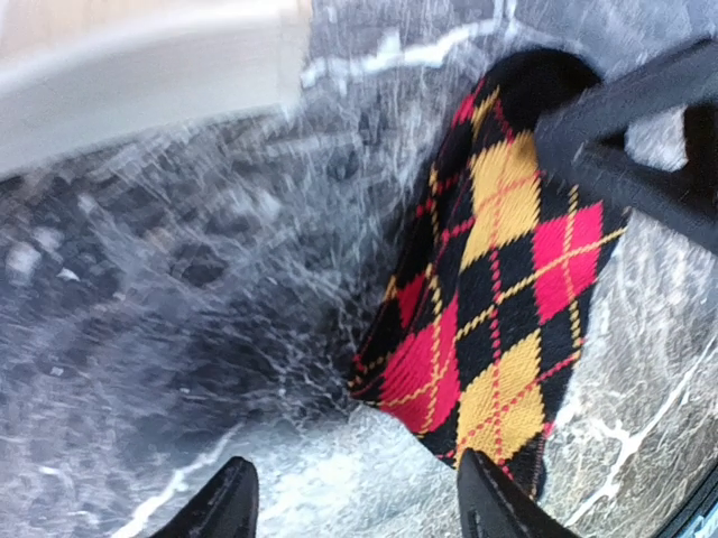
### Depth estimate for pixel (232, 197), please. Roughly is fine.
Along the camera's viewing axis, pixel (232, 197) is 5 inches out.

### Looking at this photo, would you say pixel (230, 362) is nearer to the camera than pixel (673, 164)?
Yep.

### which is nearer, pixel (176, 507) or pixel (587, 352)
From the camera's viewpoint, the closer of pixel (176, 507) and pixel (587, 352) is pixel (176, 507).

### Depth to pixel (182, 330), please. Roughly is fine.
The distance between the camera and pixel (182, 330) comes out to 5 inches.

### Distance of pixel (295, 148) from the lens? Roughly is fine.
In camera coordinates, pixel (295, 148) has a depth of 5 inches.

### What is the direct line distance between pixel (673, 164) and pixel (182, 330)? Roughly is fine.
The real-world distance between pixel (673, 164) and pixel (182, 330) is approximately 10 inches.

